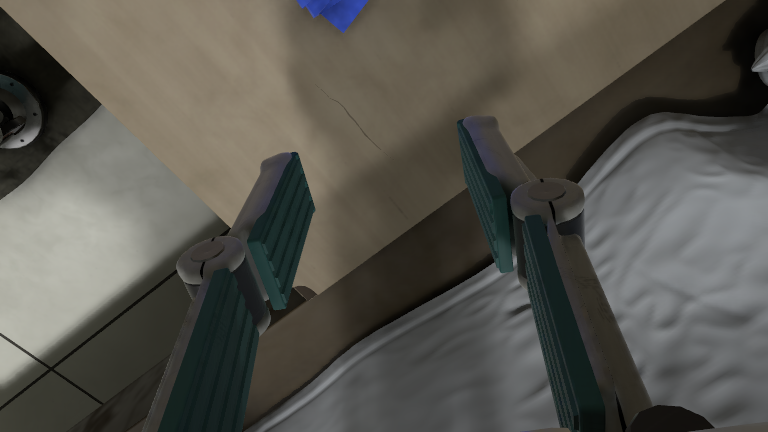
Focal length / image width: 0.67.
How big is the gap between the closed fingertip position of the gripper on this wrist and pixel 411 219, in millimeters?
146

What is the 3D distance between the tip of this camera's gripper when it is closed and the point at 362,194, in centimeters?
13.5

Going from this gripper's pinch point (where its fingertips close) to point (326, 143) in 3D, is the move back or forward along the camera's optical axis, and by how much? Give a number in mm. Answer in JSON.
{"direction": "forward", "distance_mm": 119}

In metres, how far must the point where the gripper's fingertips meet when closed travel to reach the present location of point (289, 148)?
0.132

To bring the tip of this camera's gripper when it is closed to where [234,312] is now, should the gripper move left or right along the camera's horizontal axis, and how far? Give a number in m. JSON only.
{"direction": "left", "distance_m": 0.035}

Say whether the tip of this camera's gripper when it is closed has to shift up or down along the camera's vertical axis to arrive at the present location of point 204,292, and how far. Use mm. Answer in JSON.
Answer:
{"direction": "down", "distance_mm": 26}

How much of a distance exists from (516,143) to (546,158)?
3.2 cm

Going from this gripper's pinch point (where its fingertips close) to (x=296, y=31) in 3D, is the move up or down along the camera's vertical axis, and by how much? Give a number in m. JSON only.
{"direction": "up", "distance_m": 0.085}

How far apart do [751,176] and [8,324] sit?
0.929m

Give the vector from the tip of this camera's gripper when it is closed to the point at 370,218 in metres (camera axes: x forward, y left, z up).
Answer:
(0.141, 0.008, -0.010)

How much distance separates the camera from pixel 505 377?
0.979 feet

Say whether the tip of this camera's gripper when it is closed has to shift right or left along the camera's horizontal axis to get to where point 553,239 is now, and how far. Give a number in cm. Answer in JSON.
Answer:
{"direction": "right", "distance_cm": 3.6}

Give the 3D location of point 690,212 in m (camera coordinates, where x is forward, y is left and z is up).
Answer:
(0.262, -0.154, 0.002)

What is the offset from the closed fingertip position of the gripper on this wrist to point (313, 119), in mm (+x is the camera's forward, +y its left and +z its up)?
(112, 38, 44)

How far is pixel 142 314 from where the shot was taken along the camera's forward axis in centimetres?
80.3

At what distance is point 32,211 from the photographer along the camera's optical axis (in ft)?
2.350

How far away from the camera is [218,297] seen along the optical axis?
0.116 meters

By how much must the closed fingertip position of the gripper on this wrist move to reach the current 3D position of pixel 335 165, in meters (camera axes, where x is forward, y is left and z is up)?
(0.125, 0.027, 0.020)

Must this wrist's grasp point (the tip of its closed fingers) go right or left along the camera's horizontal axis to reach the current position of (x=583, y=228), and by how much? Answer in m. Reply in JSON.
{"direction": "right", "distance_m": 0.048}
